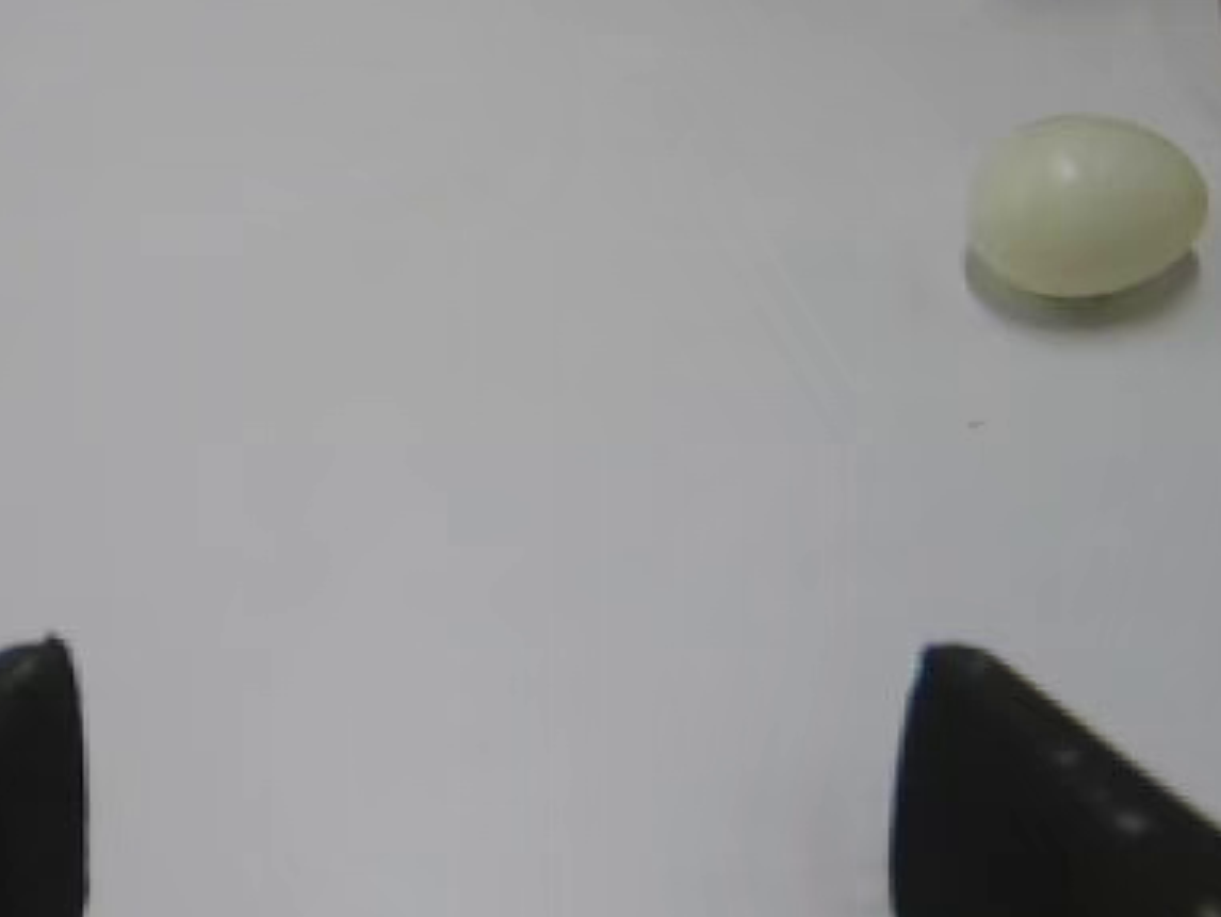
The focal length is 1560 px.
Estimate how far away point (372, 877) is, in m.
0.32
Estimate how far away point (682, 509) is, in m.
0.37
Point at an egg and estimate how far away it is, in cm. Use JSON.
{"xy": [1091, 202], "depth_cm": 38.3}
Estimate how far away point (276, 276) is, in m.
0.43
